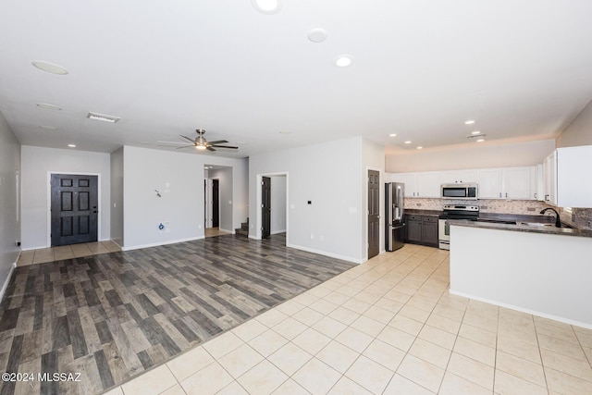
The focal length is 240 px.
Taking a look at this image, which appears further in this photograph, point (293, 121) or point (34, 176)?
point (34, 176)

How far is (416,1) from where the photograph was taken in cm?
152

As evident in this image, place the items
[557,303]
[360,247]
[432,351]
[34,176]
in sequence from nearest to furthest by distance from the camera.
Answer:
1. [432,351]
2. [557,303]
3. [360,247]
4. [34,176]

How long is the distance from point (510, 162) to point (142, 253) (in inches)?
370

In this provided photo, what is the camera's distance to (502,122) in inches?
162

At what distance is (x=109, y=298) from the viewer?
350 cm

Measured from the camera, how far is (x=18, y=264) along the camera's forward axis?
513 centimetres

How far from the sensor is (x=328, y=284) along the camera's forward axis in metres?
4.02

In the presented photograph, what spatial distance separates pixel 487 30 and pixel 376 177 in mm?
4109

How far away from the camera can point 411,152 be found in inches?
289

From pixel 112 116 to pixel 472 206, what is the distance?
8.17 m

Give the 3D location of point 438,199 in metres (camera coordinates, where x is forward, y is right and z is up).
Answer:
(6.98, 4.19, -0.05)

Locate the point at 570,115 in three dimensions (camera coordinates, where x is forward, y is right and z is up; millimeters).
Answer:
(3688, 4248, 1275)

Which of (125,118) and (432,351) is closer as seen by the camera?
(432,351)

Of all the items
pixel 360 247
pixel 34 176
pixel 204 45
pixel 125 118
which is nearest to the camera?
pixel 204 45

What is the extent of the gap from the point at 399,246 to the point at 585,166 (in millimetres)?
3952

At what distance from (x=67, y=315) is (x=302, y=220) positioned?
4.58 m

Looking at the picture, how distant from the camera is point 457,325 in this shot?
283 cm

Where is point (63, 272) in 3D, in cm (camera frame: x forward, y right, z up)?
(462, -452, -146)

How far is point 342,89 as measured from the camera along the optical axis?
2.80 m

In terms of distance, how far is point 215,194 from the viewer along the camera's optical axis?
969 centimetres

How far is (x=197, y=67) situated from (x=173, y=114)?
165 centimetres

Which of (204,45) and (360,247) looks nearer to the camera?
(204,45)
